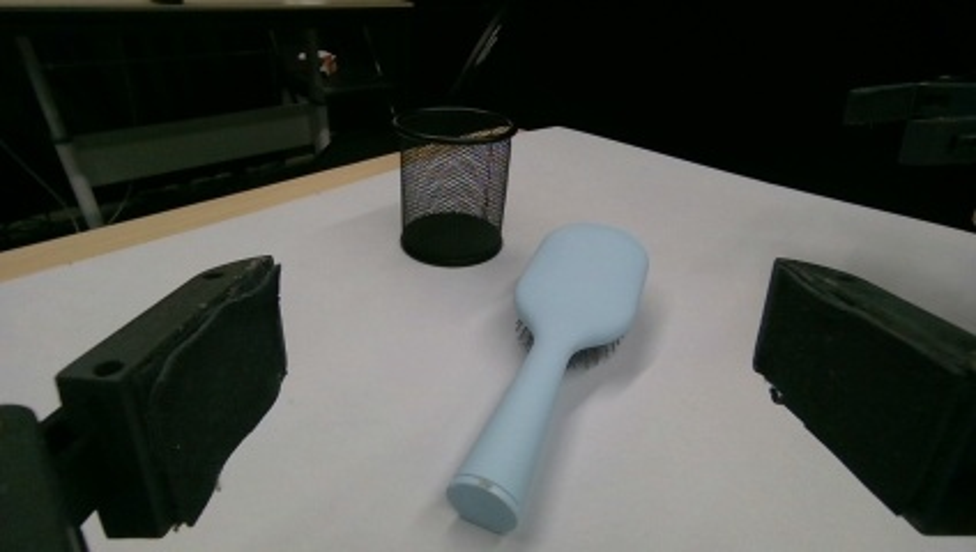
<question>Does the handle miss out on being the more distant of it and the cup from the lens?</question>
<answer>Yes.</answer>
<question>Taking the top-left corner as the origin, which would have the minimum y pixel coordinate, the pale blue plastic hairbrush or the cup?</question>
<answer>The cup.</answer>
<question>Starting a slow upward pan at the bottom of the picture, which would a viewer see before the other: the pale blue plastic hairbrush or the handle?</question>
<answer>The handle.</answer>
